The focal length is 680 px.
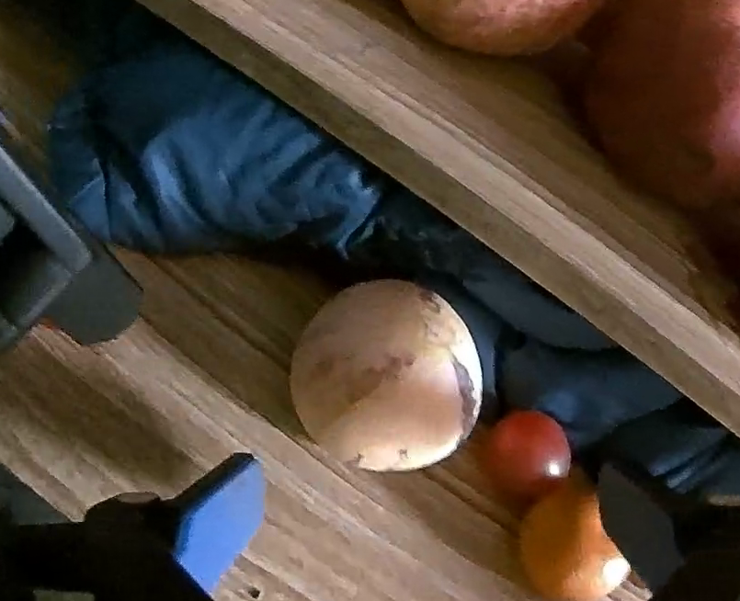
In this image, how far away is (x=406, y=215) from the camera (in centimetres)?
17.9

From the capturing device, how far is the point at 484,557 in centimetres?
17.7

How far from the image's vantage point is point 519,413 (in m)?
0.189

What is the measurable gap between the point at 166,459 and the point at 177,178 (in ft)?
0.251

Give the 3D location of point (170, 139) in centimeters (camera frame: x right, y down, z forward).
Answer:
(-5.5, -4.4, 18.0)

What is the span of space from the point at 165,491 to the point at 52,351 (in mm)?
48

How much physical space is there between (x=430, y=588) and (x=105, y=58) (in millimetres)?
185

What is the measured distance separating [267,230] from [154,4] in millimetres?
73

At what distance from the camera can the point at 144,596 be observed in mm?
68

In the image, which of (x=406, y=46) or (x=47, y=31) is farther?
(x=47, y=31)

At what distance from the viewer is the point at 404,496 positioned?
181mm

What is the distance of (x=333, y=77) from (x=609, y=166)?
81 mm

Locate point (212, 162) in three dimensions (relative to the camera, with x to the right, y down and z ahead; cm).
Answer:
(-4.3, -3.8, 18.3)

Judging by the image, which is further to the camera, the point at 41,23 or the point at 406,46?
the point at 41,23

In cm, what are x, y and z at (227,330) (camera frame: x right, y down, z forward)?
(-4.0, 0.8, 19.2)

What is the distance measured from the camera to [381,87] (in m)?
0.170

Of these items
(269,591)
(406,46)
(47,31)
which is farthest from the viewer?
(47,31)

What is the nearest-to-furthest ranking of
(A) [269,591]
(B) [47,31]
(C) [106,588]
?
1. (C) [106,588]
2. (A) [269,591]
3. (B) [47,31]

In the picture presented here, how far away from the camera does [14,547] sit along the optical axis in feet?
0.253

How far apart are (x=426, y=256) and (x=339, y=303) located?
0.029 meters

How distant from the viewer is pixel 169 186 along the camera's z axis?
0.610ft

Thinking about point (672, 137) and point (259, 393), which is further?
point (259, 393)

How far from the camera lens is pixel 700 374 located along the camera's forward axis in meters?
0.155
